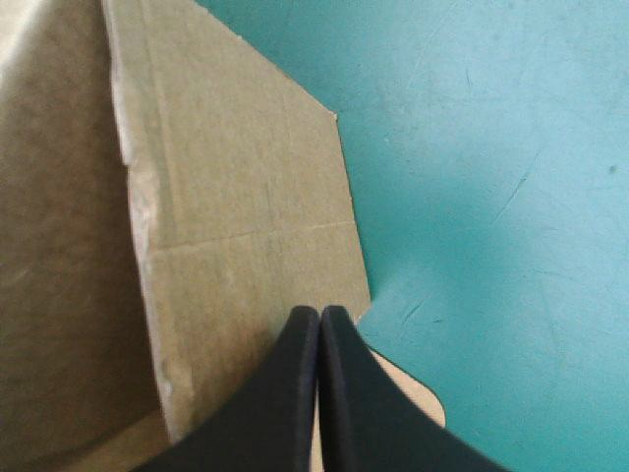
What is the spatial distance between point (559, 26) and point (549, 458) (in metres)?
0.203

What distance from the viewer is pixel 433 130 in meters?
0.238

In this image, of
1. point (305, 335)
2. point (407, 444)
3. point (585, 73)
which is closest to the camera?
point (407, 444)

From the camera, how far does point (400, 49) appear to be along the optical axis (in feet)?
0.784

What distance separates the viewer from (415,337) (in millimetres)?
251

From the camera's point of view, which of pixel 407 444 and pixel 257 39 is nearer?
pixel 407 444

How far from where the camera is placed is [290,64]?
0.838 feet

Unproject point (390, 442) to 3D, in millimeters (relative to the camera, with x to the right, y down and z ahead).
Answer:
(10, 31, 66)

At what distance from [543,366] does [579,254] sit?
56 millimetres

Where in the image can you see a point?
(320, 313)

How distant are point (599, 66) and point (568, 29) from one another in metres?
0.021

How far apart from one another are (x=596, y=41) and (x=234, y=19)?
6.90 inches

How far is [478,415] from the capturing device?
245mm

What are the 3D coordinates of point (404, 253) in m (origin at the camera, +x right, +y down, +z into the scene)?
(0.047, 0.020, 0.248)

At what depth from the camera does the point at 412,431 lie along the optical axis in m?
0.069

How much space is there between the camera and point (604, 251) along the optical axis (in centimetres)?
22.2

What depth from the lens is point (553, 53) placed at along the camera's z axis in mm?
220

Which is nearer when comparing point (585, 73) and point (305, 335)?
point (305, 335)

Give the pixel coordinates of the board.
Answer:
(246,197)
